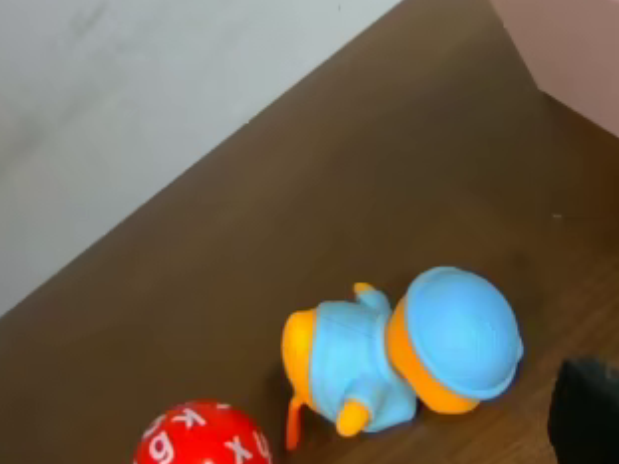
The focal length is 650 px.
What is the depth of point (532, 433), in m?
0.246
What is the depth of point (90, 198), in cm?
64.5
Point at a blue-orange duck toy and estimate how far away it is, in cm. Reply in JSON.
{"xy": [375, 355], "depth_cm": 27.7}
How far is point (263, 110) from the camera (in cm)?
63.7
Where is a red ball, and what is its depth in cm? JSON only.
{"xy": [202, 459], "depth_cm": 26.5}
